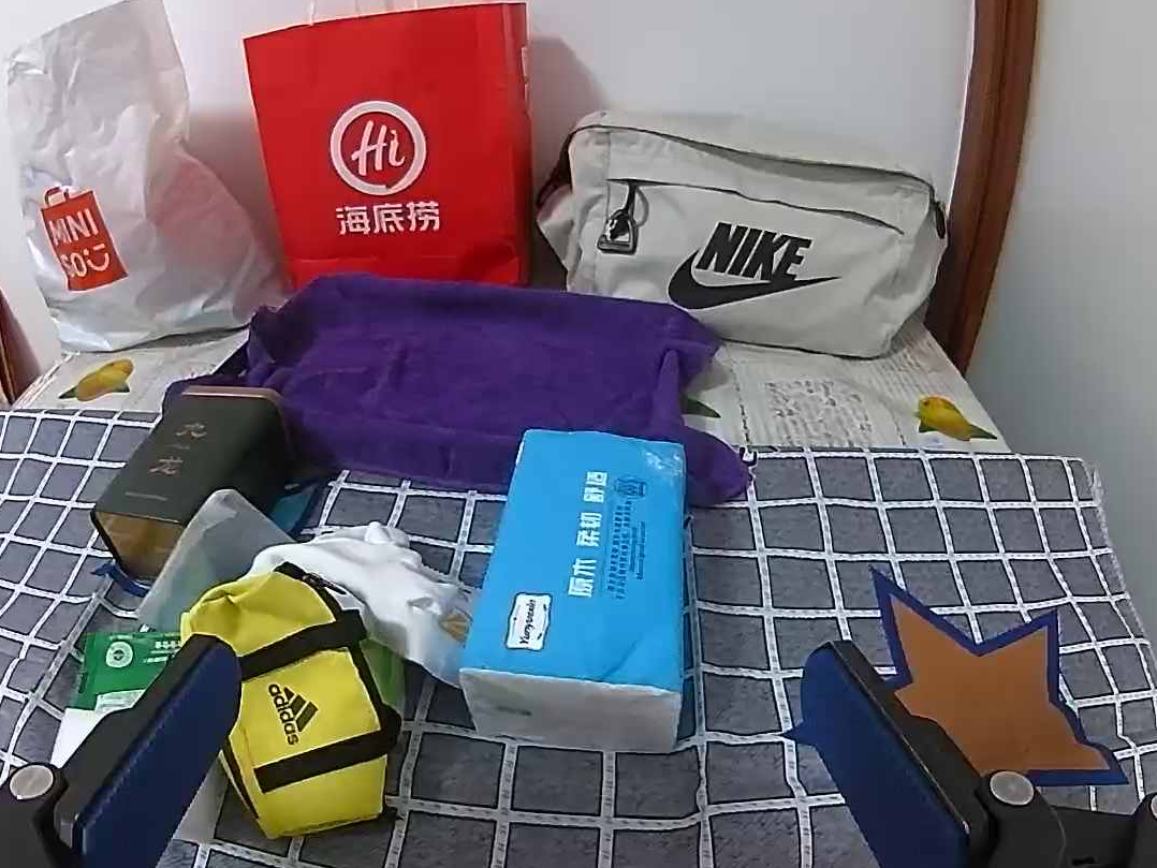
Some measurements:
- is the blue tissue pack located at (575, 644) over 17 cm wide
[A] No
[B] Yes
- A
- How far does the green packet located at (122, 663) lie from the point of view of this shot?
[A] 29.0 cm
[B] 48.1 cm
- A
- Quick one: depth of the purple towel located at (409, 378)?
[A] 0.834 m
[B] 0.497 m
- B
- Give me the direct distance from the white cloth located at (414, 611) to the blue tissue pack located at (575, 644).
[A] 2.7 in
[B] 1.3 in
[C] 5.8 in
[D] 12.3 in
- A
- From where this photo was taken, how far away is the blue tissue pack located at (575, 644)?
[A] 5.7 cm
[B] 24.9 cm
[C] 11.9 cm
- B
